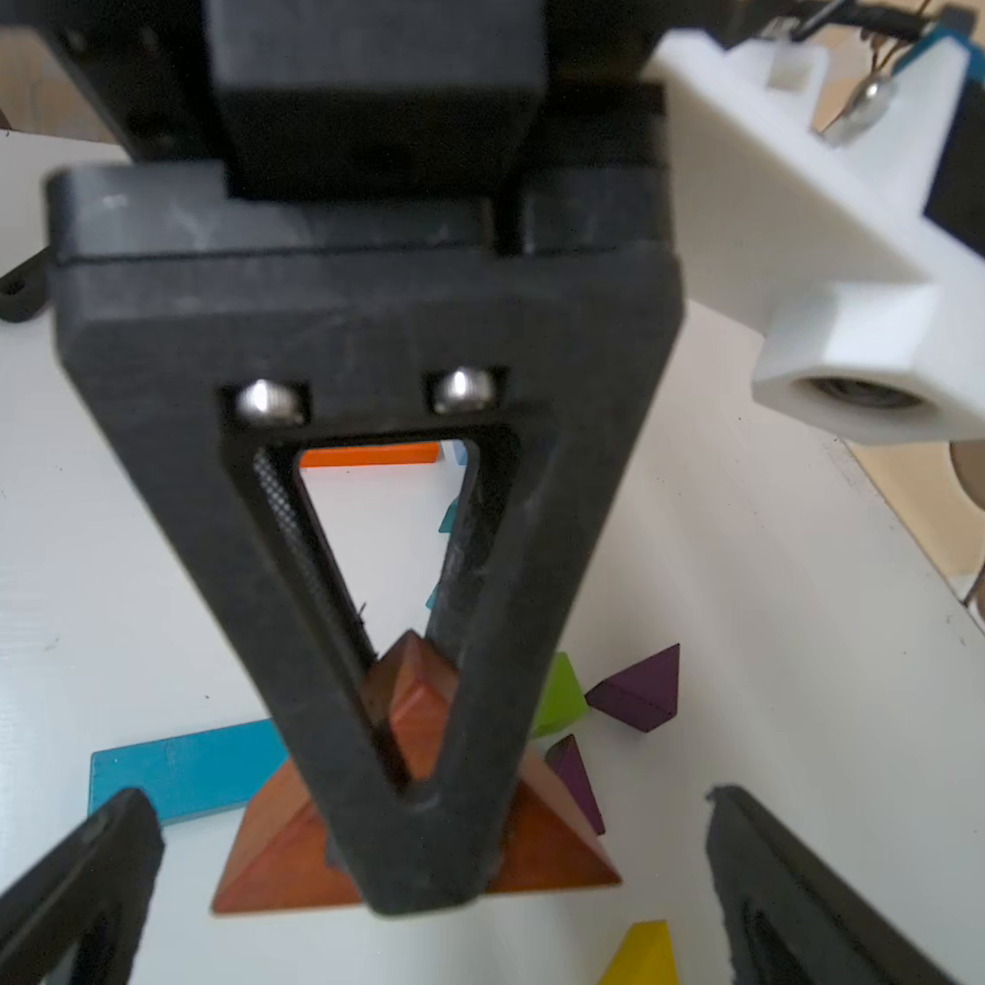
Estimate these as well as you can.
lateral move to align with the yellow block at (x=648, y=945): 9.6 centimeters to the right
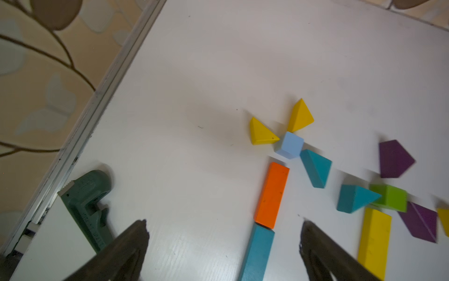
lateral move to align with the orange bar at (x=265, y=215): 6.2 centimeters to the right
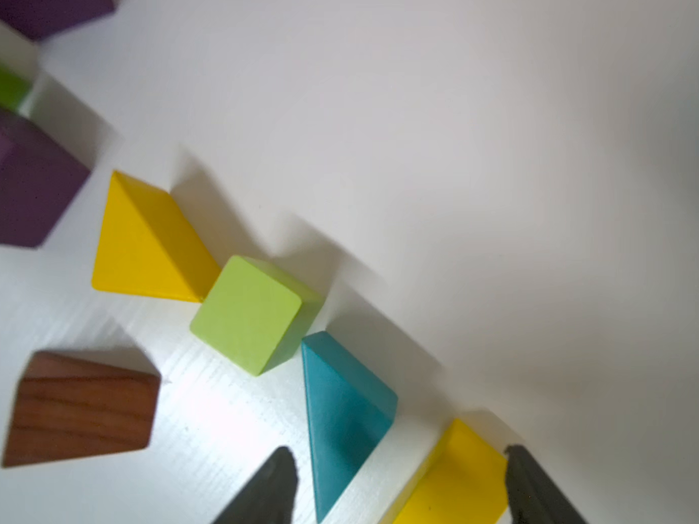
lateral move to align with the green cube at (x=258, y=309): 4.9 centimeters to the left
